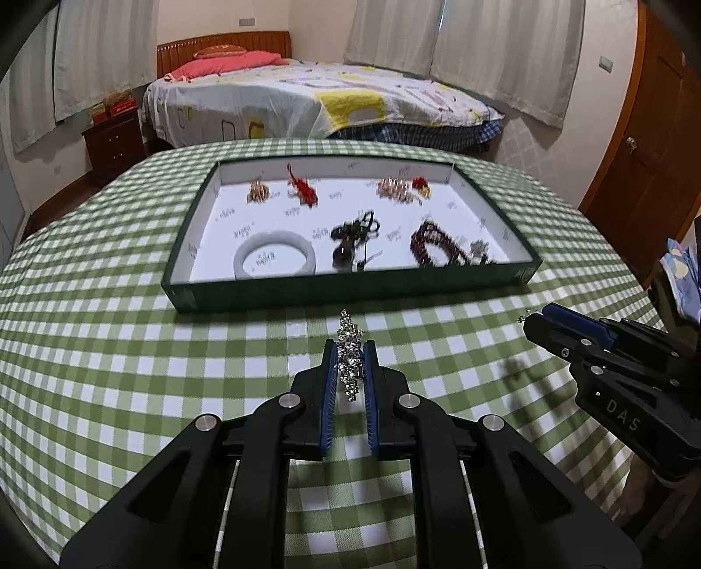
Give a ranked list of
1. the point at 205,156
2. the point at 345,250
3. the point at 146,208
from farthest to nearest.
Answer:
the point at 205,156, the point at 146,208, the point at 345,250

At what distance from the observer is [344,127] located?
538 millimetres

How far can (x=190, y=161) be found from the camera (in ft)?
1.326

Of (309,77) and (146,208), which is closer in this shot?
(146,208)

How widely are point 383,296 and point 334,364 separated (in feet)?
0.372

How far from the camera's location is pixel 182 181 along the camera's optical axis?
13.19 inches

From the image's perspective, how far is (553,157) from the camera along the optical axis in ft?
3.878

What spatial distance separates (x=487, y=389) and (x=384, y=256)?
145mm

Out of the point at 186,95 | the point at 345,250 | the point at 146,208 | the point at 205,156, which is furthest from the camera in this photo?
the point at 186,95

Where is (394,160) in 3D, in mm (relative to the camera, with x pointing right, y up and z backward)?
(60, 169, -337)

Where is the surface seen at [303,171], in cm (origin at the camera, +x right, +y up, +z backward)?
(-6.1, 14.5, -32.2)

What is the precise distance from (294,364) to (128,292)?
171 millimetres

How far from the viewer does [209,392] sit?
146 mm

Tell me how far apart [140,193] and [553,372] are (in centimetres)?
55.2

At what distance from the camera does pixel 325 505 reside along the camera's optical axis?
11.0 centimetres

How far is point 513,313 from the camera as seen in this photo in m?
0.217

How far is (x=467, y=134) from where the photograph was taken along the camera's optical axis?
1.069m

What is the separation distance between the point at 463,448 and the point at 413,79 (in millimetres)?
1984

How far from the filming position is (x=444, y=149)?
1.015 meters

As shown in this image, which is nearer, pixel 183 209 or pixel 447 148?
pixel 183 209

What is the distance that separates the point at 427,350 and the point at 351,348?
0.081 m

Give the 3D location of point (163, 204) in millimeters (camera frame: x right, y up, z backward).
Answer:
(-242, 103, -277)
